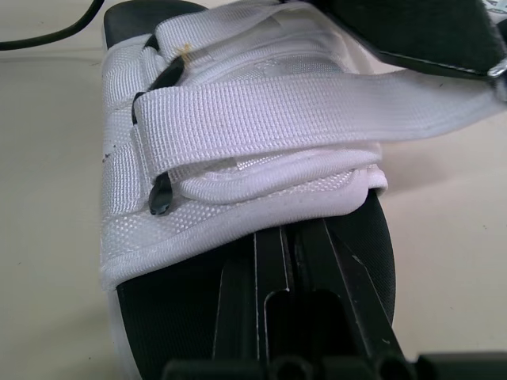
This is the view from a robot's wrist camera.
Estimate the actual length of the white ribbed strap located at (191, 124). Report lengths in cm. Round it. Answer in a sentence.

A ruler laid along the white ribbed strap located at (191, 124) would read about 9 cm.

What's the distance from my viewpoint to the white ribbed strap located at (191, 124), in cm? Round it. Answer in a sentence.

The white ribbed strap located at (191, 124) lies at roughly 8 cm from the camera.

